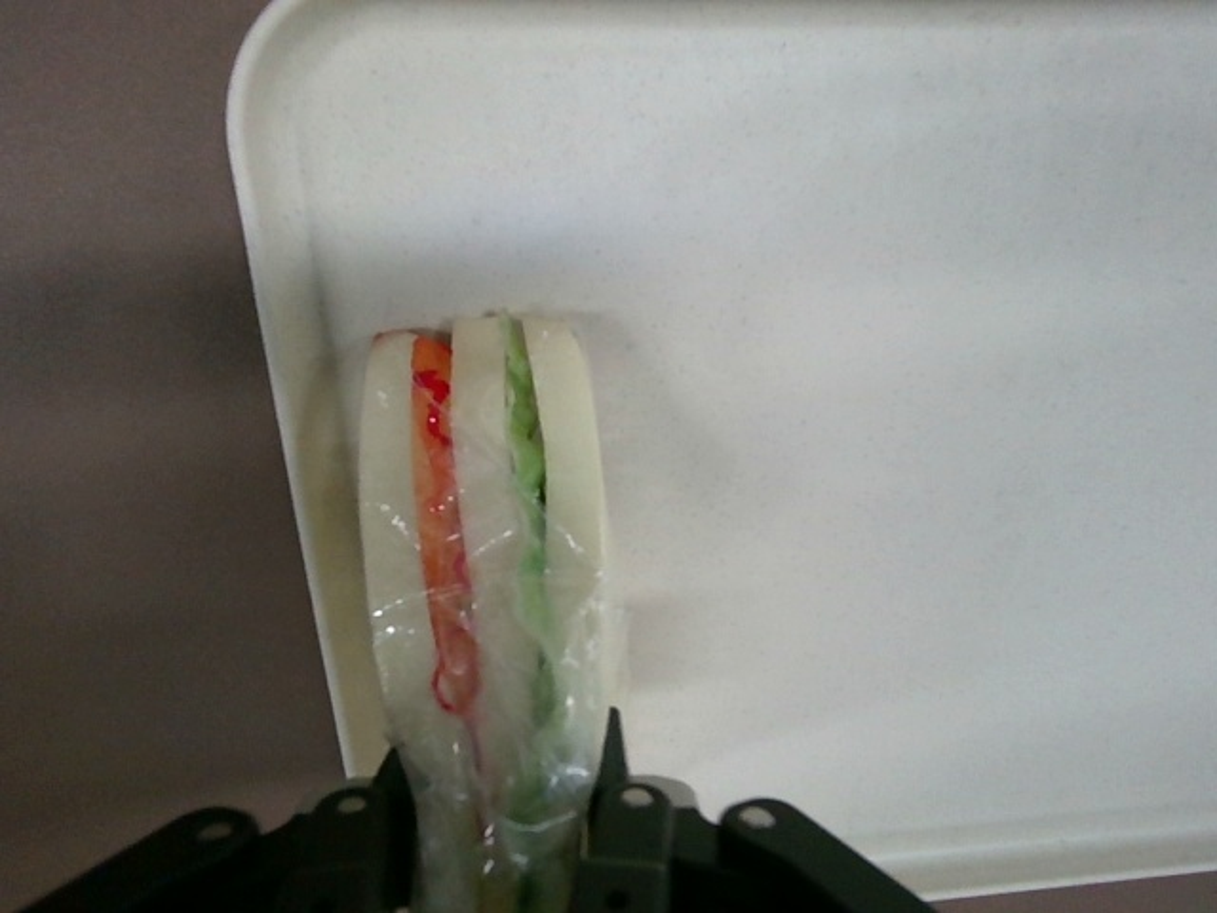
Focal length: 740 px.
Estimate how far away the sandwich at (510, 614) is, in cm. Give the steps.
Physical size ≈ 4.5 cm
Edge pixels: (371, 628), (614, 605)
Size in pixels = √((614 − 371)² + (628 − 605)²) = 244 px
Depth = focal length × physical size ÷ size in pixels = 740 × 4.5 ÷ 244 = 13.6 cm
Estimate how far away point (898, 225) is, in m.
0.181
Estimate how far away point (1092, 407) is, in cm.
20.3
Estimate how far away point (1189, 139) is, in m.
0.181
